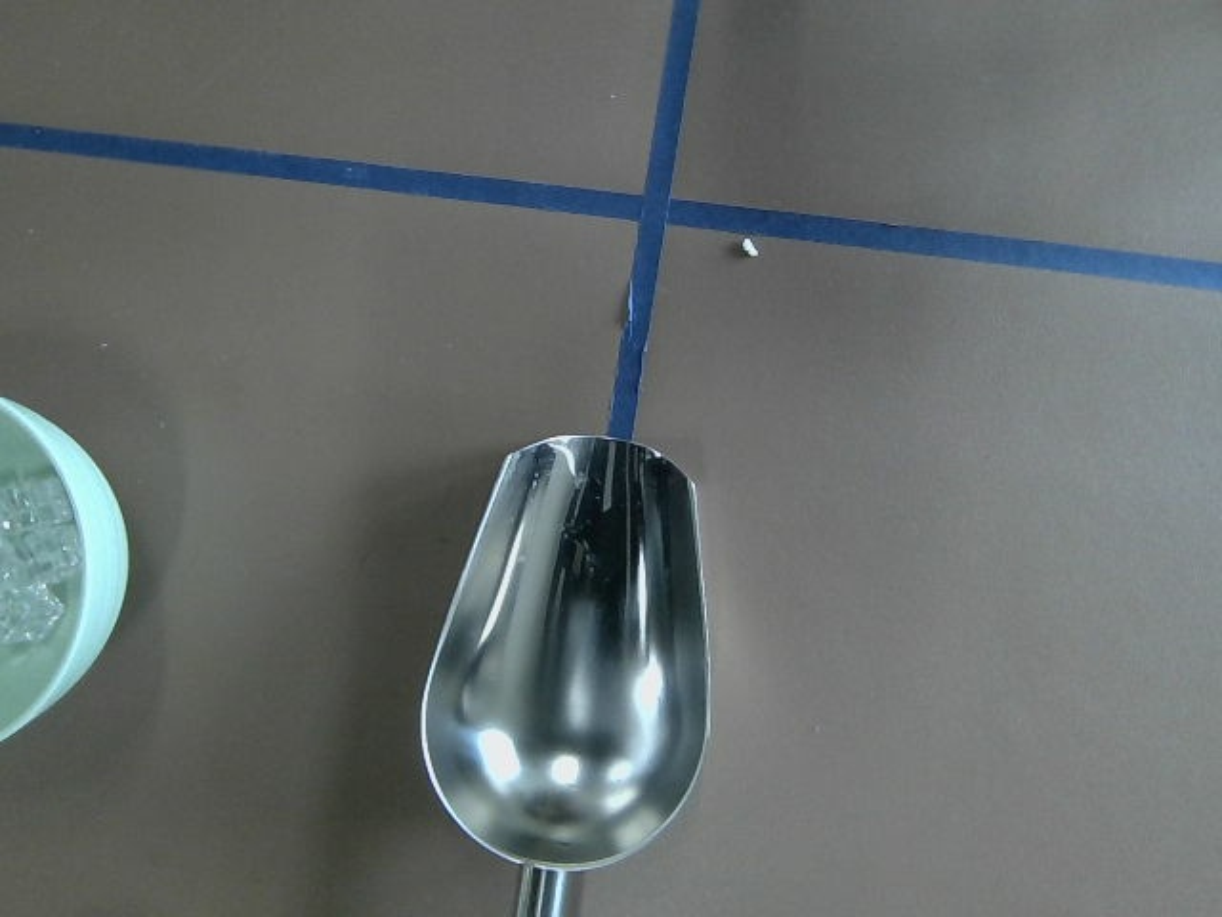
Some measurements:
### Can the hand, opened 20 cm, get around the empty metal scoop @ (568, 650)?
yes

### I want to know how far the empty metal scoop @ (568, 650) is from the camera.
Close to 31.3 cm.

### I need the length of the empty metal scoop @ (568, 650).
14.9 cm or so.

